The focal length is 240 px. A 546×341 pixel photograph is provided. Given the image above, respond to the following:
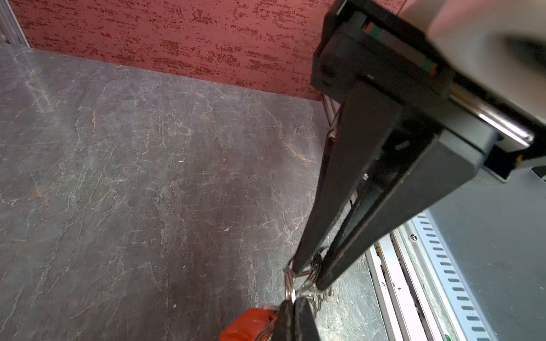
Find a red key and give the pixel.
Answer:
(242, 333)

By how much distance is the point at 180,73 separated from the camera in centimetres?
64.9

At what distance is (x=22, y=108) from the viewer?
0.418 m

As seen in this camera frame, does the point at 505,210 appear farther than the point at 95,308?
Yes

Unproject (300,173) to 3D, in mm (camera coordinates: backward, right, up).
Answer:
(-405, 49, -5)

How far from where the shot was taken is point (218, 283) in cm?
26.3

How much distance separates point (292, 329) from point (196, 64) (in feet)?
2.162

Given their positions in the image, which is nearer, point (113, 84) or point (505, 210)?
point (505, 210)

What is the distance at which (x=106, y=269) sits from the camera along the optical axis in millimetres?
261

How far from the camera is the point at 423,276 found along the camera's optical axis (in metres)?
0.297

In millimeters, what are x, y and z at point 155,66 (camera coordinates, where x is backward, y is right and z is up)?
(-639, -291, 243)

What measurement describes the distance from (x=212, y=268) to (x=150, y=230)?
3.47 inches

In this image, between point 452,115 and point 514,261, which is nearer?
point 452,115

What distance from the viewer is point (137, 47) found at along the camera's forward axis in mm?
614

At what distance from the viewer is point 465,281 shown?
0.299 m

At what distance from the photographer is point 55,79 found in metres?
0.487

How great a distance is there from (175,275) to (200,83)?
0.427 m

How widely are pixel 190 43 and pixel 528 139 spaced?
25.69 inches
